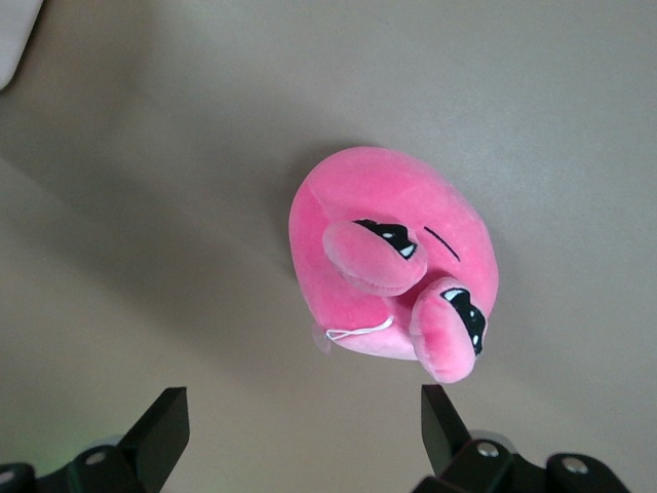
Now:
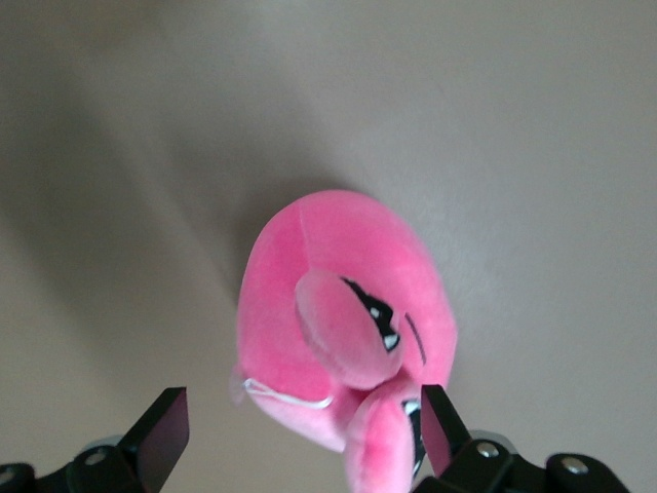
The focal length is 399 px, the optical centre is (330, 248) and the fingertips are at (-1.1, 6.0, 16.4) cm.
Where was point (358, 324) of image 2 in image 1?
[373, 248]
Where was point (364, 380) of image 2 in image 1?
[396, 287]
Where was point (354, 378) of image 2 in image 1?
[387, 288]
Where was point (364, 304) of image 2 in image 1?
[375, 232]
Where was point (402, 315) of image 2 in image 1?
[421, 229]
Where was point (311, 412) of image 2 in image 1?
[382, 333]
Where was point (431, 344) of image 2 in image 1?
[458, 241]
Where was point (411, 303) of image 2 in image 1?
[425, 216]
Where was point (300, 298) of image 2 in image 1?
[326, 249]
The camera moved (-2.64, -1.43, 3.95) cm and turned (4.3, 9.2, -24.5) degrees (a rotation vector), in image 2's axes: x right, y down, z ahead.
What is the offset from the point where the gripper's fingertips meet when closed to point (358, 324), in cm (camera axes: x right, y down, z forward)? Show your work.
Match in image 1: (373, 248)
Lens distortion: small
Without the rotation = (373, 248) rotated by (-4.3, -9.2, 24.5) degrees = (300, 281)
Disparity in x = 300 - 358 = -58 px
Pixels from centre = 300 - 330 = -30 px
Depth = (focal length * move right - pixels from centre * move ahead) / disparity = (399 * (-2.64) - (-30) * 3.95) / (-58) = (-1053.36 - (-118.5)) / (-58) = -934.86 / (-58) = 16.1 cm
Right of the camera = (x - centre x) * depth / focal length = (358 - 330) * 16.1 / 399 = 1.1 cm
Down from the camera = (y - centre y) * depth / focal length = (324 - 248) * 16.1 / 399 = 3.1 cm
Offset = (right, down, depth) - fingertips = (1.1, 3.1, 16.1) - (-1.1, 6.0, 16.4) = (2.2, -2.9, -0.3) cm
If I closed now, would that point be between the fingertips? no
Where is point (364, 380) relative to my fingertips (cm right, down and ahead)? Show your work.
Match in image 1: (396, 287)
Lens distortion: small
Without the rotation = (396, 287) rotated by (-4.3, -9.2, 24.5) degrees = (305, 327)
Disparity in x = 305 - 364 = -59 px
Pixels from centre = 305 - 330 = -25 px
Depth = (focal length * move right - pixels from centre * move ahead) / disparity = (399 * (-2.64) - (-25) * 3.95) / (-59) = (-1053.36 - (-98.75)) / (-59) = -954.61 / (-59) = 16.2 cm
Right of the camera = (x - centre x) * depth / focal length = (364 - 330) * 16.2 / 399 = 1.4 cm
Down from the camera = (y - centre y) * depth / focal length = (380 - 248) * 16.2 / 399 = 5.4 cm
Offset = (right, down, depth) - fingertips = (1.4, 5.4, 16.2) - (-1.1, 6.0, 16.4) = (2.5, -0.6, -0.2) cm
If I closed now, would that point be between the fingertips? maybe
